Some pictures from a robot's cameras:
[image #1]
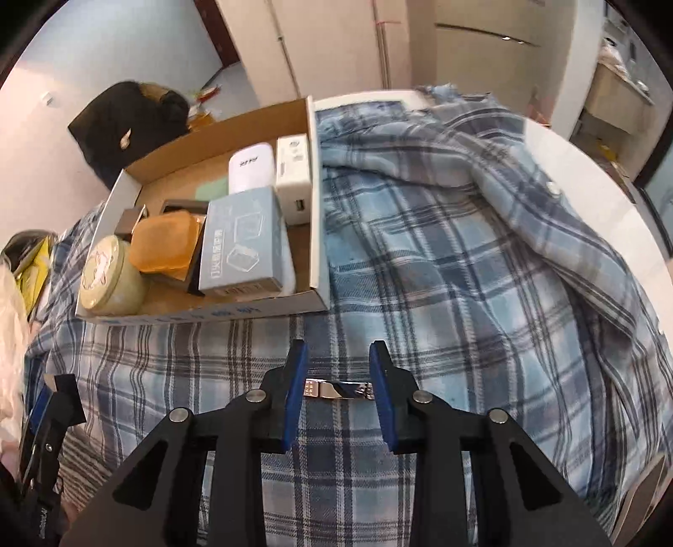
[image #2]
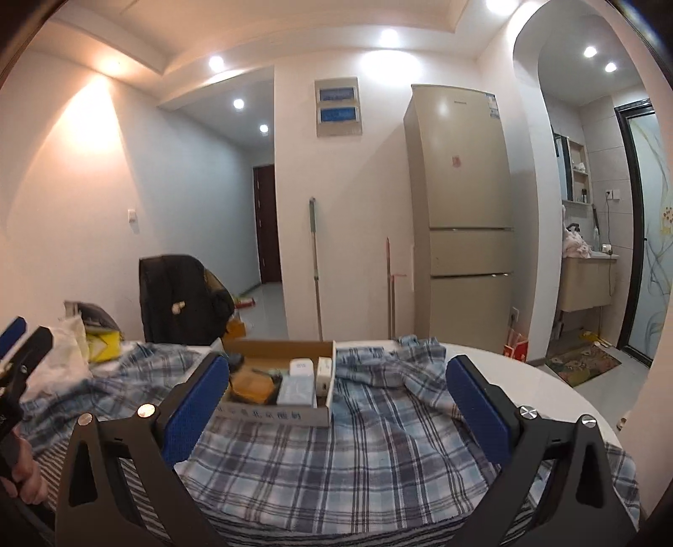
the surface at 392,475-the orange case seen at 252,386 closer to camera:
The surface at 392,475
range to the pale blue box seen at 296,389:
33.9 centimetres
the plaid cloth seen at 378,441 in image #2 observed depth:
27.5 centimetres
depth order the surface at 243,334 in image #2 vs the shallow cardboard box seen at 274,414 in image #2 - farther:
The surface at 243,334 in image #2
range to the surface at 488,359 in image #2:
43.2 centimetres
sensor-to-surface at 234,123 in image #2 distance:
274.5 centimetres
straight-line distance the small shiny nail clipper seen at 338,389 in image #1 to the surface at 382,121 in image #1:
22.1 centimetres
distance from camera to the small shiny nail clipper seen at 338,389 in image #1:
13.5 centimetres
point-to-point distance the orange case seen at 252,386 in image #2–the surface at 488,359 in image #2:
43.4 centimetres
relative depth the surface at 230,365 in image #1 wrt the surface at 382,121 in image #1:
-5.1 centimetres
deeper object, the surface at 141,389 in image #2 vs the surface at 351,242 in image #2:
The surface at 351,242 in image #2
